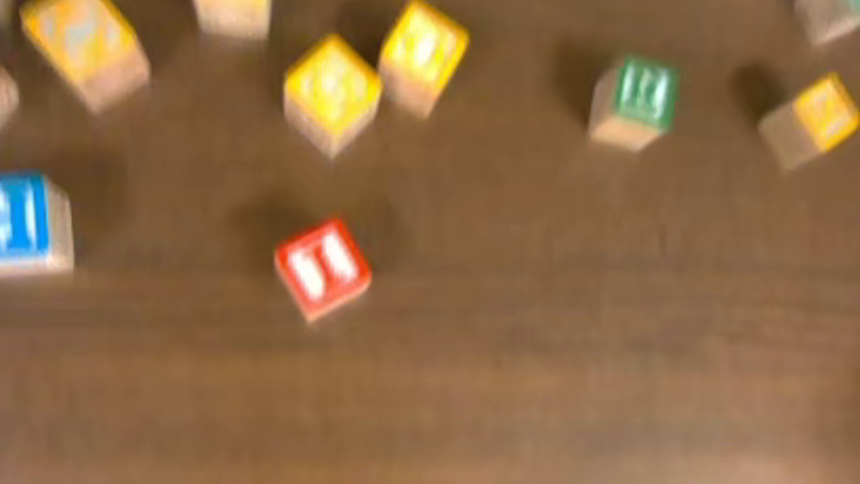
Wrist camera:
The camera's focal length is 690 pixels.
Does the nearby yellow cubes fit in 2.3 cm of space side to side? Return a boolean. False
